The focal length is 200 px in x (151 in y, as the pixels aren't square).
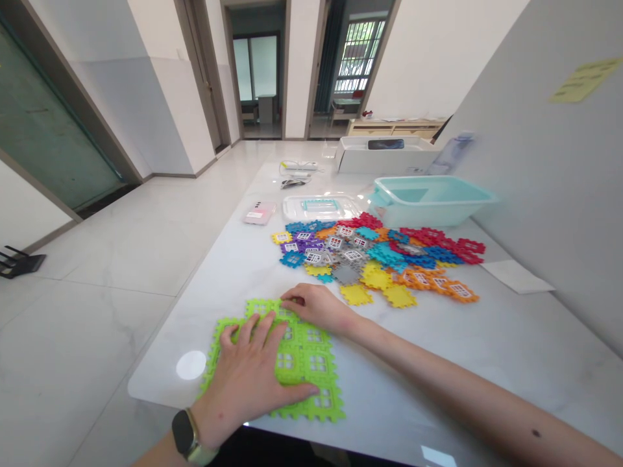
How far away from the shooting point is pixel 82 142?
1.461 meters

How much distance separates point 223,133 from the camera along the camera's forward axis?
10.211 feet

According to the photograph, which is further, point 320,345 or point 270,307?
point 270,307

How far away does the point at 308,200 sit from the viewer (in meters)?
0.695

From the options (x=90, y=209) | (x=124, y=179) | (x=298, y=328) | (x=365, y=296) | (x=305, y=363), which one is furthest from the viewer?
(x=124, y=179)

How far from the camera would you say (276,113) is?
5.264m

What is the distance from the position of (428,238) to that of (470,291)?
179mm

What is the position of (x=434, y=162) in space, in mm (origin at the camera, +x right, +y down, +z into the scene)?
(428, -340, 857)

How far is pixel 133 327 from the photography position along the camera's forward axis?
94.8cm

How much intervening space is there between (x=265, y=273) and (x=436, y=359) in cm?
30.5

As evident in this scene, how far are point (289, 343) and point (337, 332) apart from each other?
0.295 ft

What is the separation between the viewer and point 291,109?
325.4 centimetres

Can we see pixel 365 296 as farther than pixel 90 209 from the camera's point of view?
No

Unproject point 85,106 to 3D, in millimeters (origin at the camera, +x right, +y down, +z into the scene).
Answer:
(-1960, -1486, 1323)

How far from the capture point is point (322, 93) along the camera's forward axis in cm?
515.6

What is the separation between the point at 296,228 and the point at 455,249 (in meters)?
0.385

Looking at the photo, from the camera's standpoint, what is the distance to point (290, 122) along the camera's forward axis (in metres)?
3.449

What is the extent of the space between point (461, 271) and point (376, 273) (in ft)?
0.616

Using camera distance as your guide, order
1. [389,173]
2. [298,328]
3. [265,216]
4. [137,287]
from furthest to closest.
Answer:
1. [137,287]
2. [389,173]
3. [265,216]
4. [298,328]

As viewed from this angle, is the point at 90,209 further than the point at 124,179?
No

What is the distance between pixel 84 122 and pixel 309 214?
8.389 feet

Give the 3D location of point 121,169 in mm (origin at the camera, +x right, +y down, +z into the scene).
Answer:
(-2259, -1021, 1932)

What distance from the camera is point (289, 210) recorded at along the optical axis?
2.114ft
